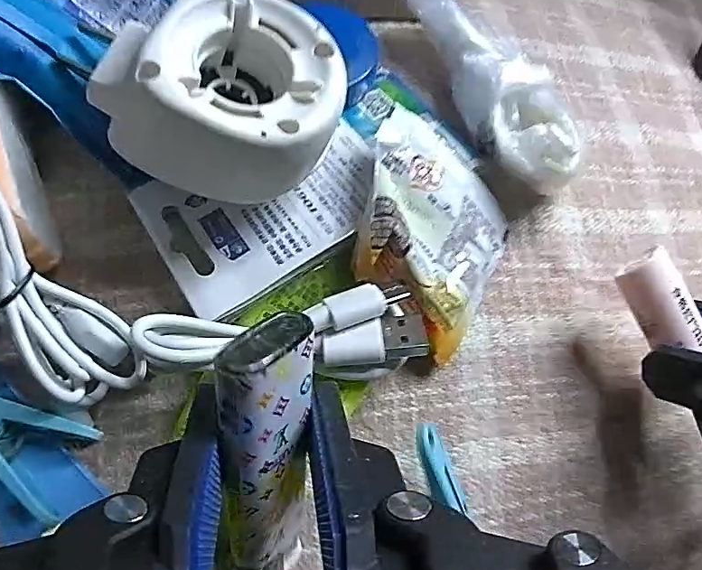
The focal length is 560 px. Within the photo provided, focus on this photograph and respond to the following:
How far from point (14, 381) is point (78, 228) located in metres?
0.053

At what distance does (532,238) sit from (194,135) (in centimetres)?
12.2

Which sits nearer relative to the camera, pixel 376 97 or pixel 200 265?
pixel 200 265

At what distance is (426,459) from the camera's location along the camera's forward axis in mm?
157

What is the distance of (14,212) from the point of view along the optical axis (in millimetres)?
120

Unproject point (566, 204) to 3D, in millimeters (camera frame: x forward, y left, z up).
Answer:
(195, -81, 29)

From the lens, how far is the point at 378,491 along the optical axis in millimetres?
85

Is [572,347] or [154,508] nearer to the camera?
[154,508]

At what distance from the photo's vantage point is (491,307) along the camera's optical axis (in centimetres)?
17.9

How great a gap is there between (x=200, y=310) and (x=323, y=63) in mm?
75

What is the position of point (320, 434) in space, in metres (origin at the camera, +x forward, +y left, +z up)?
(0.100, 0.005, -0.027)

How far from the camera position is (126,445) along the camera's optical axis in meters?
0.148

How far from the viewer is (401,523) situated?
0.075 metres

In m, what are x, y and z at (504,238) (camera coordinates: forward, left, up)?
(0.185, -0.053, 0.015)

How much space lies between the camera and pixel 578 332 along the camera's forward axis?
18.2cm

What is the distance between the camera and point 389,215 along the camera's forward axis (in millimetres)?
152

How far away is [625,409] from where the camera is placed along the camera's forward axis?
17.8 centimetres

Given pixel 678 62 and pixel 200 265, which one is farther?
pixel 678 62

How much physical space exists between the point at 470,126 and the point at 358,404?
9.8 centimetres

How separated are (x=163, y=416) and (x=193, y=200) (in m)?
0.066

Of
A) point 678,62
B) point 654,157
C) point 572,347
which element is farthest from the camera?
point 678,62

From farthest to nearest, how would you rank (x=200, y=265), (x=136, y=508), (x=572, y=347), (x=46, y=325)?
(x=572, y=347) → (x=200, y=265) → (x=46, y=325) → (x=136, y=508)

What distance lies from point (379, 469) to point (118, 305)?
10.3cm
